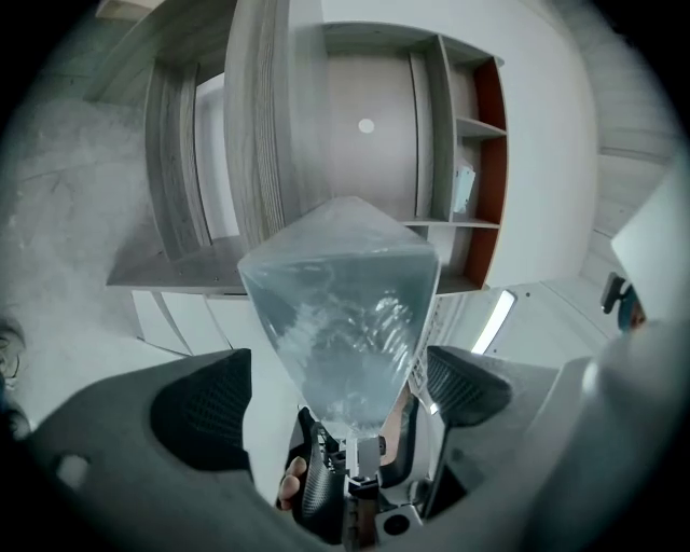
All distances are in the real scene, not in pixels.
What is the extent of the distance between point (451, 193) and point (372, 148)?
0.903 feet

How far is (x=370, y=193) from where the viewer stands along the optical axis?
50.2 centimetres

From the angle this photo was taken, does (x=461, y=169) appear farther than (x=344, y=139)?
No

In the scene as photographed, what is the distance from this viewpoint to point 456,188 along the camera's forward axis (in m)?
0.37

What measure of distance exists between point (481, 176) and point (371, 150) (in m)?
0.42

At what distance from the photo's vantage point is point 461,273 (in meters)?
0.62

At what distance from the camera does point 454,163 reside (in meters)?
0.34

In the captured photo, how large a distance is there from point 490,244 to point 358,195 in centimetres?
49.1

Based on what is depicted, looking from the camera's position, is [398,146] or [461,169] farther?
[398,146]

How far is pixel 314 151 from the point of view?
0.44 metres

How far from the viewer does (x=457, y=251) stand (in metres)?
0.59

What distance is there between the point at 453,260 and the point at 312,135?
2.283ft

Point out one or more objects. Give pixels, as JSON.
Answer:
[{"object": "folder", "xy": [343, 314]}]

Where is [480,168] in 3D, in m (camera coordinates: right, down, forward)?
(0.500, -0.380, 0.434)

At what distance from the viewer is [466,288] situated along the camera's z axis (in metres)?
0.55

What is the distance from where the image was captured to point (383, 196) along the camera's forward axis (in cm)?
50.4

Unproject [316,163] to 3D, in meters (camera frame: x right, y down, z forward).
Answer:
(-0.088, -0.345, 0.457)

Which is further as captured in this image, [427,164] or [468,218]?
[468,218]
